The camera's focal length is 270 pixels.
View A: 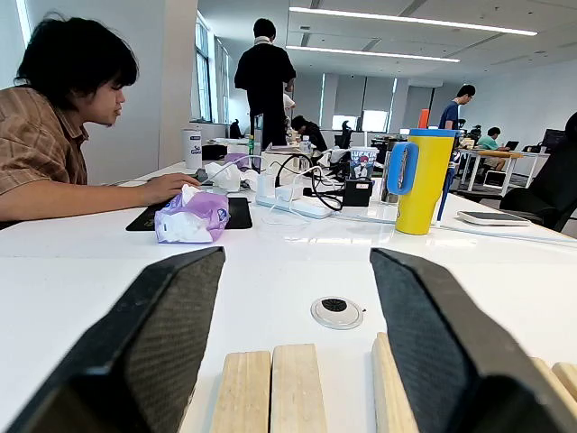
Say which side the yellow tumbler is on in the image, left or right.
right

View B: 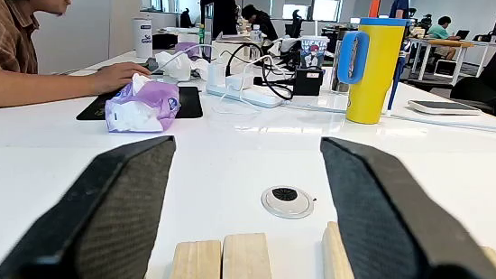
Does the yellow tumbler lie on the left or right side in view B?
right

